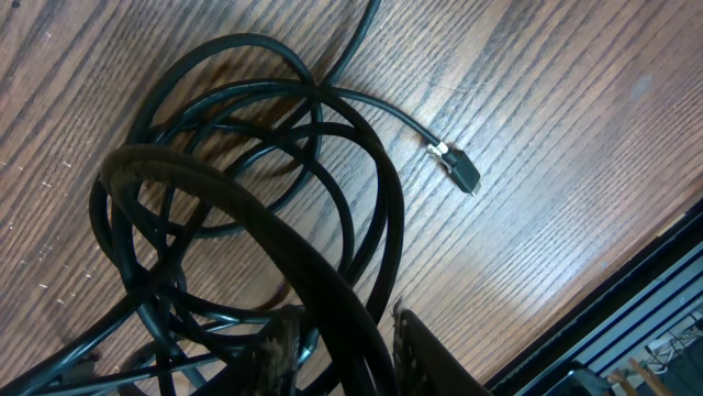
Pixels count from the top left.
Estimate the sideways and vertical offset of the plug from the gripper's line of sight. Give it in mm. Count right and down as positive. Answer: (+59, -2)
